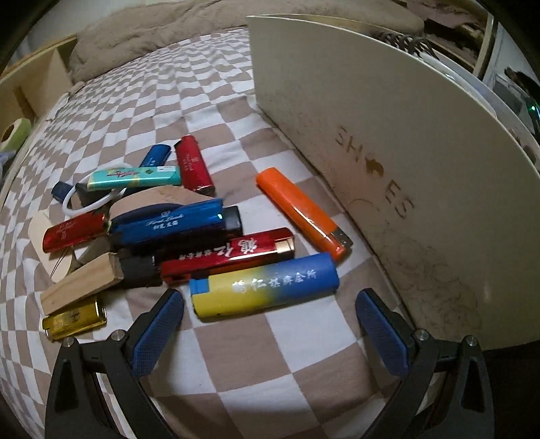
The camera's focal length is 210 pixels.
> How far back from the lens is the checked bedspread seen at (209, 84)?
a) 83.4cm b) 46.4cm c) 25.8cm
c) 25.8cm
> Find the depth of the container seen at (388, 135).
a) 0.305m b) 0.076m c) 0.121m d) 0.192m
b) 0.076m
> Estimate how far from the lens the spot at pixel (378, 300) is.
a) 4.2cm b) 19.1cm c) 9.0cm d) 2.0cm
c) 9.0cm
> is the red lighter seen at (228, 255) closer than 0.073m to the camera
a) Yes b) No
b) No
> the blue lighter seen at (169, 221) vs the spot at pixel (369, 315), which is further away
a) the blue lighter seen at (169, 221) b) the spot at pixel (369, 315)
a) the blue lighter seen at (169, 221)
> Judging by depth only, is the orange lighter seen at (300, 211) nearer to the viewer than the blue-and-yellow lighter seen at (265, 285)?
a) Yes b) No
b) No
